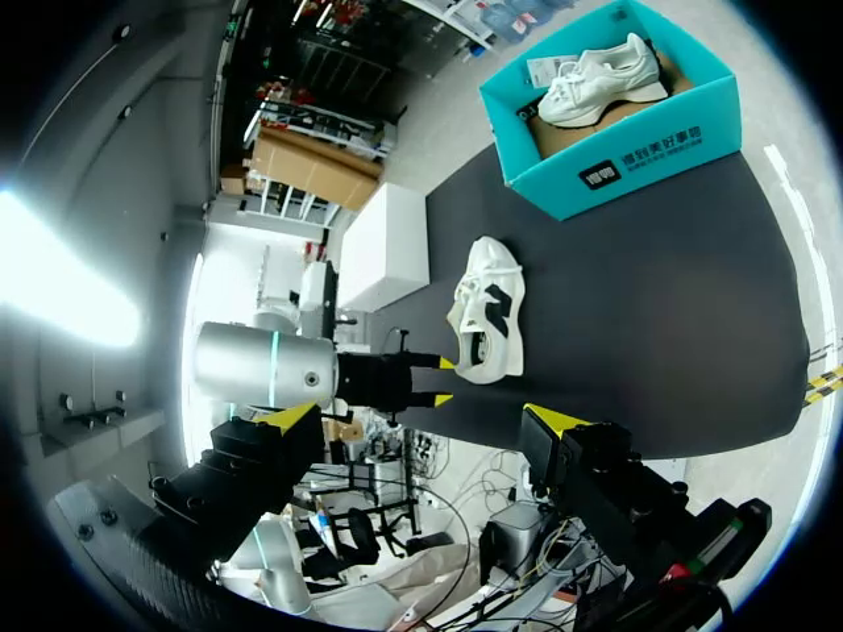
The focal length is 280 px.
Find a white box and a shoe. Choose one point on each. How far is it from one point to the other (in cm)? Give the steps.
White box: at (385, 269), depth ≈ 69.1 cm
Shoe: at (490, 289), depth ≈ 49.4 cm
Gap in the image plane ≈ 22.7 cm
Depth gap = 69.1 − 49.4 = 19.7 cm
Distance = √(gap in the image plane² + depth gap²) = √(22.7² + 19.7²) = 30.1 cm
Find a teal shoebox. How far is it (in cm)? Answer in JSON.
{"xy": [569, 181], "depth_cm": 33.1}
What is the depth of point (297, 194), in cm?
433.9
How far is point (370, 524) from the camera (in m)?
1.787
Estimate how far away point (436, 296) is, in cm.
73.8
